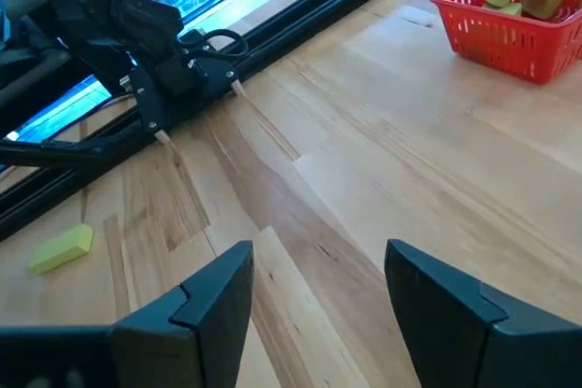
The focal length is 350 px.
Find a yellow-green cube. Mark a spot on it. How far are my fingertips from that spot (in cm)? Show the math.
Where the fingertips would meet: at (324, 254), depth: about 10.9 cm
Yellow-green cube: at (69, 246), depth: about 33.5 cm
Ahead = object depth - fingertip depth = 33.5 - 10.9 = 22.6 cm
Right of the fingertips: about -22.4 cm
Down from the fingertips: about 3.1 cm
Straight-line distance = sqrt(ahead^2 + right^2 + down^2) = sqrt(22.6^2 + (-22.4)^2 + 3.1^2) = 32.0 cm
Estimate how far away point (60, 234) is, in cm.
37.5
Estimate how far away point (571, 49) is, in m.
0.243
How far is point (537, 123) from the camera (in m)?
0.244
